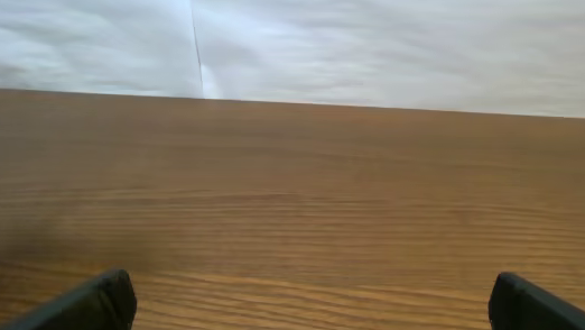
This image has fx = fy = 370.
Input: Along the camera's optical axis, how much farther is the spot at x=176, y=107 than the spot at x=373, y=167, in cm? Digits only.
Output: 16.3
Input: The spot at x=550, y=125 closer than the spot at x=414, y=263? Write 1 for yes and 0 for no.
Output: 0
Input: the spot at x=138, y=166 further than 90 cm from cam
Write 1 for yes and 0 for no.
Output: 0
Input: In the actual world, the spot at x=176, y=107 is how far from the spot at x=38, y=118, in cm? Digits only.
Output: 20.7
Input: How long would a straight line from the spot at x=414, y=263 to the spot at x=138, y=166 be, in cm? Digits only.
Output: 34.9
